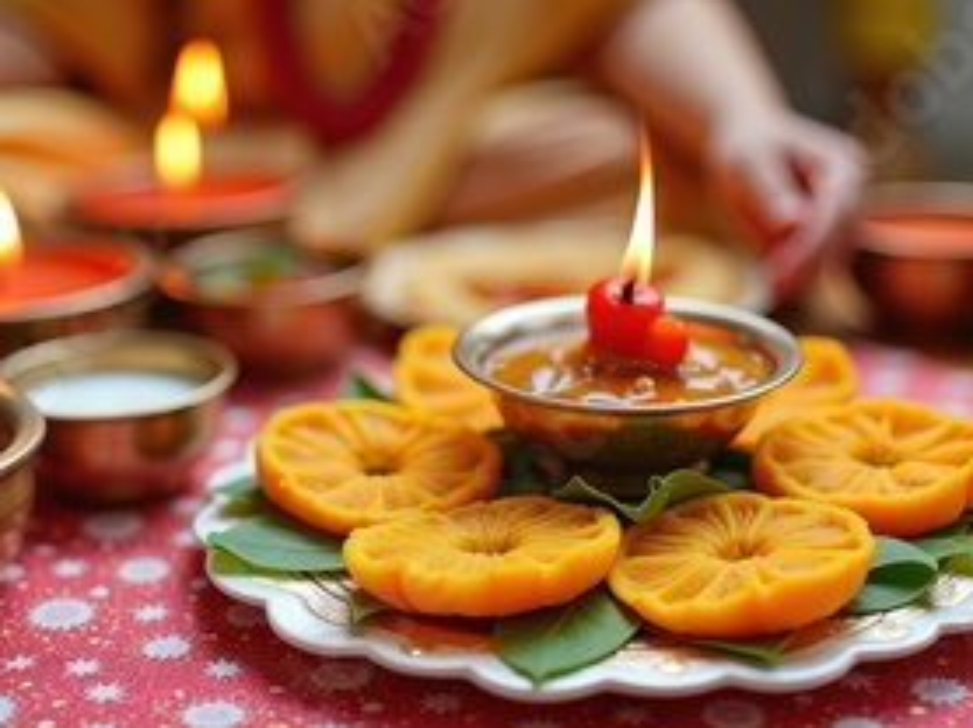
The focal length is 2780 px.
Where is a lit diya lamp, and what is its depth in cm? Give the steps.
Pixel: (628, 369)
Opposite edges: (467, 372), (799, 362)
Size in pixels = sqrt((799 - 467)^2 + (372 - 362)^2) = 332 px
True size ≈ 10.0 cm
Distance from the camera = focal length * true size / size in pixels = 2780 * 10.0 / 332 = 83.7 cm
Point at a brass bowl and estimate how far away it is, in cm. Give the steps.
Pixel: (617, 425)
Opposite edges: (456, 362), (792, 376)
Size in pixels = sqrt((792 - 456)^2 + (376 - 362)^2) = 336 px
True size ≈ 10.0 cm
Distance from the camera = focal length * true size / size in pixels = 2780 * 10.0 / 336 = 82.7 cm
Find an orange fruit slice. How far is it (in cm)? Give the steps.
Pixel: (484, 558)
Opposite edges: (348, 565), (621, 540)
Size in pixels = sqrt((621 - 348)^2 + (565 - 540)^2) = 274 px
True size ≈ 7.7 cm
Distance from the camera = focal length * true size / size in pixels = 2780 * 7.7 / 274 = 78.1 cm
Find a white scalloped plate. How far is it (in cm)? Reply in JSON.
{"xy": [635, 659], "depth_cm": 77.3}
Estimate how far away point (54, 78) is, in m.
1.306
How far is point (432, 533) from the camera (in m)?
0.807
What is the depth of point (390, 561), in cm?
78.6
